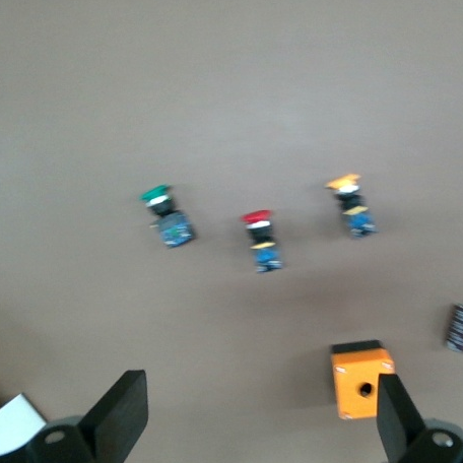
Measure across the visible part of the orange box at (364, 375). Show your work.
Physical span ≈ 9.9 cm
Endpoints: (360, 341), (370, 417)
Span in the image = √((370 − 360)² + (417 − 341)²) = 77 px
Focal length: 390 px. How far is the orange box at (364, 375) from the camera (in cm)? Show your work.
Distance = focal length × physical span / span in the image = 390 × 9.9 / 77 = 50.1 cm
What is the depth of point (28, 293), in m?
0.545
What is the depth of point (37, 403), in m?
0.574
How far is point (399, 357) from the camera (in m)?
0.566
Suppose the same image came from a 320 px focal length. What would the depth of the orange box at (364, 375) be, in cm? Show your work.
Distance = focal length × physical span / span in the image = 320 × 9.9 / 77 = 41.1 cm
